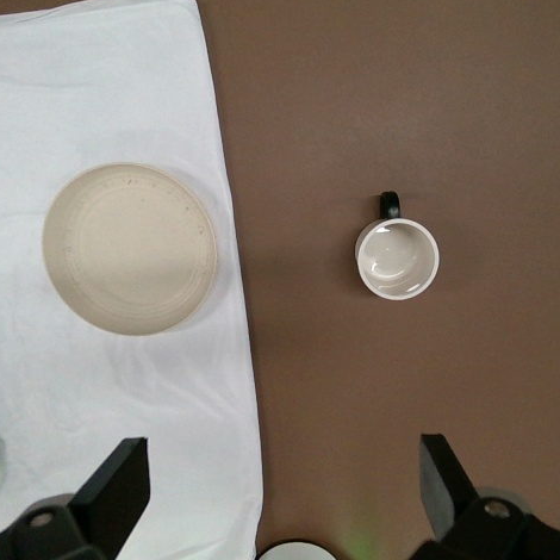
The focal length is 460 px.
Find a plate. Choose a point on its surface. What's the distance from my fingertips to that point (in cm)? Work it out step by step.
Where the fingertips would meet: at (284, 443), depth ~ 16.4 cm
Plate: at (128, 237), depth ~ 60.7 cm
Forward = object depth - fingertip depth = 60.7 - 16.4 = 44.3 cm
Right of the fingertips ~ -23.6 cm
Down from the fingertips ~ -11.0 cm
Straight-line distance = sqrt(forward**2 + right**2 + down**2) = sqrt(44.3**2 + (-23.6)**2 + (-11.0)**2) = 51.4 cm
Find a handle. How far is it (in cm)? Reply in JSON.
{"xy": [390, 201], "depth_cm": 56.5}
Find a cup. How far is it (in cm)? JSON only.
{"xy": [396, 249], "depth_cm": 61.6}
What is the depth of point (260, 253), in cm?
62.2
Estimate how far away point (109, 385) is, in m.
0.650
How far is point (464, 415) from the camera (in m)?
0.665
